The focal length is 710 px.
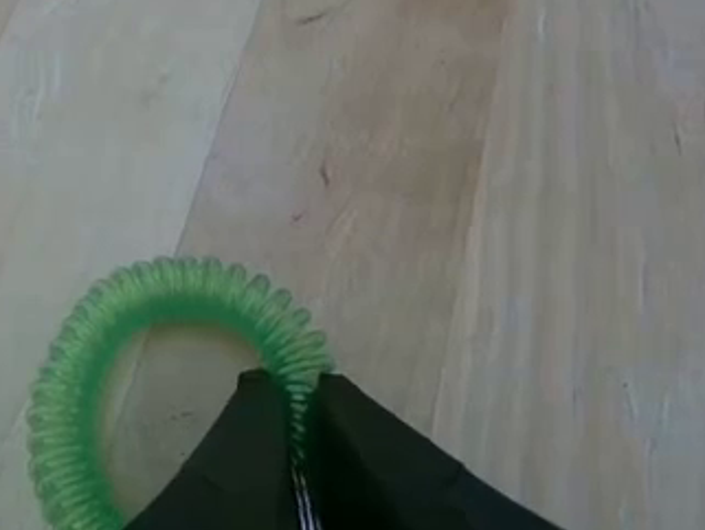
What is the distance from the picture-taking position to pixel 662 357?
12.3cm

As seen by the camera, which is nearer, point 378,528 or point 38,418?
point 378,528

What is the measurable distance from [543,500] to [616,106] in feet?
0.232

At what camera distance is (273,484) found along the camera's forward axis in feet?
0.232

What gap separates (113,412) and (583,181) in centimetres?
8.9

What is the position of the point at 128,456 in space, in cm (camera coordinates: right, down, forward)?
(-3.5, 3.0, 10.8)

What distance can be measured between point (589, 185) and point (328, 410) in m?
0.066

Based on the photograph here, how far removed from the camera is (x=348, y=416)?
0.090 m

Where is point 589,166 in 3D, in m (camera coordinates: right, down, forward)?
(0.040, -0.017, 0.133)

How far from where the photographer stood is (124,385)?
0.111 meters

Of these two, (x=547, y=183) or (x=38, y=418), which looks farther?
(x=547, y=183)

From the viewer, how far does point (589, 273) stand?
0.126 m

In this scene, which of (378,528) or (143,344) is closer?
(378,528)

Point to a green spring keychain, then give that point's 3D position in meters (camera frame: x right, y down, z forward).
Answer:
(143,370), at (-0.034, 0.017, 0.112)

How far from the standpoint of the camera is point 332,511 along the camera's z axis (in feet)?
0.289

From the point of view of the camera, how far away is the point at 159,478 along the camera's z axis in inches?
4.19

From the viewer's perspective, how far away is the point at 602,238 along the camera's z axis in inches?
5.07

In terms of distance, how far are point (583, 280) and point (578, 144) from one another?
0.083 ft
